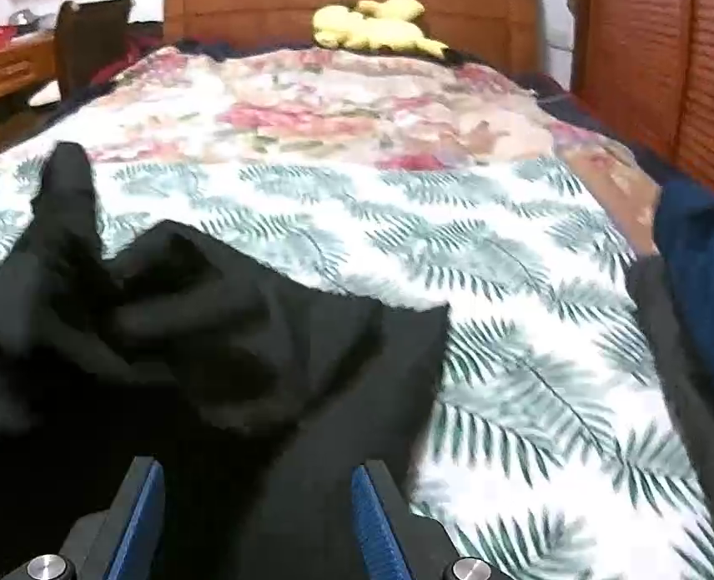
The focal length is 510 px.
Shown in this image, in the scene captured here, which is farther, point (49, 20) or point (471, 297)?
point (49, 20)

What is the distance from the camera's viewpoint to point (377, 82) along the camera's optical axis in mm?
1457

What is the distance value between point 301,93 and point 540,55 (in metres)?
1.138

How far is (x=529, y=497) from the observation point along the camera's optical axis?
0.270 metres

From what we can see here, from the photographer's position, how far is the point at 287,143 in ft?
2.933

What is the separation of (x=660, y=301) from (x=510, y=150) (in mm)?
528

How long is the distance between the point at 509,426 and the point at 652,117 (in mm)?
1078

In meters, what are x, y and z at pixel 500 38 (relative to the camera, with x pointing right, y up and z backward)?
(0.595, 0.972, -1.779)

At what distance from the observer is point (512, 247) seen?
0.543 metres

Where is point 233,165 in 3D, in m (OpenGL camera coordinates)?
(-0.190, 0.200, -0.783)

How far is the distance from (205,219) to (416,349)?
1.145ft

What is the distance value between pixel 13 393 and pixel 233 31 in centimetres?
200.7

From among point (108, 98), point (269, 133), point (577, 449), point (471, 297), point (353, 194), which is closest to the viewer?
point (577, 449)

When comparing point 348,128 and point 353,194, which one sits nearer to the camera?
point 353,194

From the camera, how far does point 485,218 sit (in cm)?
60.8

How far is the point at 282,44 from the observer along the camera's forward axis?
171.7 centimetres

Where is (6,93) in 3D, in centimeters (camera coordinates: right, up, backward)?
(-125.5, 78.1, -148.4)

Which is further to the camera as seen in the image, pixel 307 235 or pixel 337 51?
pixel 337 51

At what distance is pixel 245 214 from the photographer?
2.006 feet

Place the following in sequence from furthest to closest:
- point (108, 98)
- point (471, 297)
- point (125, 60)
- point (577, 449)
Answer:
1. point (125, 60)
2. point (108, 98)
3. point (471, 297)
4. point (577, 449)

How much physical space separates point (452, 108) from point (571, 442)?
41.12 inches

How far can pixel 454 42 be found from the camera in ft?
5.843

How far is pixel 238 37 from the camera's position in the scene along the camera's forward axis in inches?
71.51
